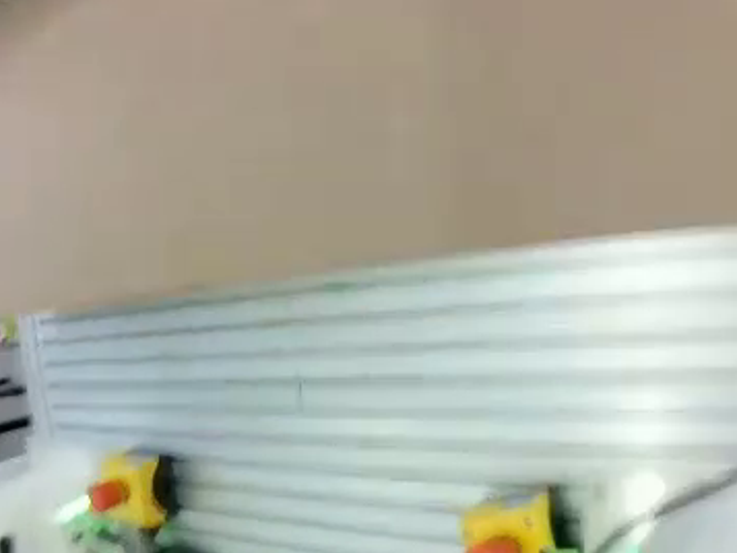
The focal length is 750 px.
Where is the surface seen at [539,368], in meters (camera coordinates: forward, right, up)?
(0.608, 0.143, -0.074)

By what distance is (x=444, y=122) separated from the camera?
0.486 metres

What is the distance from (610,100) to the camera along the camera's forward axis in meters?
0.426

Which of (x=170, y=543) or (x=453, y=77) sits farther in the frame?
(x=170, y=543)

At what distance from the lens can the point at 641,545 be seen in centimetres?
53.4

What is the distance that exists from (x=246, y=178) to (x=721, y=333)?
1.261ft

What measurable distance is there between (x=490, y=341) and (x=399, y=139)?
0.210m

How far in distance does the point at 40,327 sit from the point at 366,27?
0.719 metres

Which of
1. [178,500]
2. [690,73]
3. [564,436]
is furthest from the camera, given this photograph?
[178,500]

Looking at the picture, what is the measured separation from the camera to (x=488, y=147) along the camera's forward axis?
0.471 metres

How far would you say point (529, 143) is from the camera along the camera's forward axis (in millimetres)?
456

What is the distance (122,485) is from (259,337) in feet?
0.854

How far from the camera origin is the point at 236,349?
2.590ft

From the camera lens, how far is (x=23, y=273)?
0.768 meters

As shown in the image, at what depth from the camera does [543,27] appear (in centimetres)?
44.2

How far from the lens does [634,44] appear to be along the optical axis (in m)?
0.413

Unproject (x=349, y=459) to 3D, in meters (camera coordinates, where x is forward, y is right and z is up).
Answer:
(0.723, -0.018, -0.180)

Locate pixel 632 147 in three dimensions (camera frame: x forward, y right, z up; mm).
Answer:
(422, 156, 79)

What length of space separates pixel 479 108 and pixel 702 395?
27.7 cm

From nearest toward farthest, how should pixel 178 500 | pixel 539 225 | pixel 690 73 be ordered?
pixel 690 73 < pixel 539 225 < pixel 178 500

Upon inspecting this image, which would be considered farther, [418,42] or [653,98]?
[418,42]

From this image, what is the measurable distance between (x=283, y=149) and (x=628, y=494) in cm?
38.8
